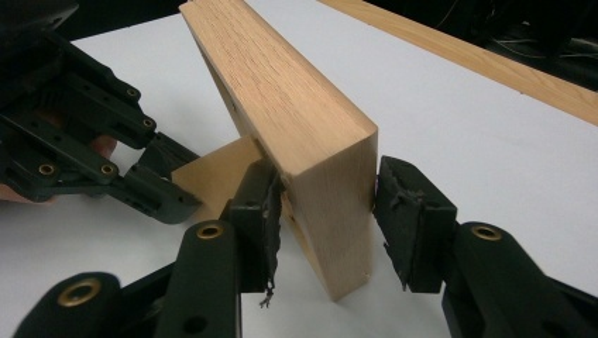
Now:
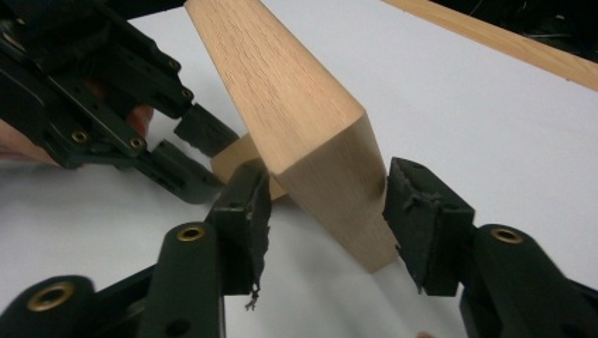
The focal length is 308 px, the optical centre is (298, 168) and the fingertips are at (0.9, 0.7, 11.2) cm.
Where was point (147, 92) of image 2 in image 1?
[106, 122]
